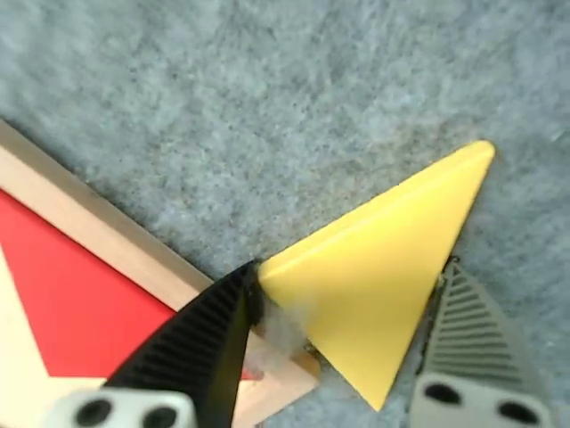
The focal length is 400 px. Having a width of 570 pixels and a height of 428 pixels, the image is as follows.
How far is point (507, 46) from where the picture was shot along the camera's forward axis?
8.7cm

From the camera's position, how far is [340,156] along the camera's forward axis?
100mm

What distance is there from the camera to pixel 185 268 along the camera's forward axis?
111mm

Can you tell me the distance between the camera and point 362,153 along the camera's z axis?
0.099 meters

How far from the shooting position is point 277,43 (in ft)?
0.285

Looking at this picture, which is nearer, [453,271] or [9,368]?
[453,271]

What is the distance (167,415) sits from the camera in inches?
2.90

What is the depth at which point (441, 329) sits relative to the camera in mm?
95

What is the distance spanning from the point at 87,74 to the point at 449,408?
10.1 cm

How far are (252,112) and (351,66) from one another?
0.080 ft

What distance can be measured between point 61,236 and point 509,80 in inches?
4.42

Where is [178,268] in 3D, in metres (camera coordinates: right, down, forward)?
(-0.029, 0.015, 0.109)

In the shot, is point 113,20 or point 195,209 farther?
point 195,209

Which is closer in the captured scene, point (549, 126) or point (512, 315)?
point (549, 126)

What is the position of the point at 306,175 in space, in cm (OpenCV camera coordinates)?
(0.6, -1.0, 10.2)

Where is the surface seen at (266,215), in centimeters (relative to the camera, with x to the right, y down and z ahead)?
(-0.5, 0.0, 10.8)

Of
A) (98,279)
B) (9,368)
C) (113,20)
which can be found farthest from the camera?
(9,368)

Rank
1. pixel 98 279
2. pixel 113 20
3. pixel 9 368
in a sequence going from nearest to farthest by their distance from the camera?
pixel 113 20, pixel 98 279, pixel 9 368

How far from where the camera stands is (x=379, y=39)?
0.086 m

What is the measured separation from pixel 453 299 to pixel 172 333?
69 mm

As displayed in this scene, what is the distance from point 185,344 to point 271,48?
68 mm

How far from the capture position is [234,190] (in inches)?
4.10

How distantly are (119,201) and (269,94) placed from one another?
0.049 metres
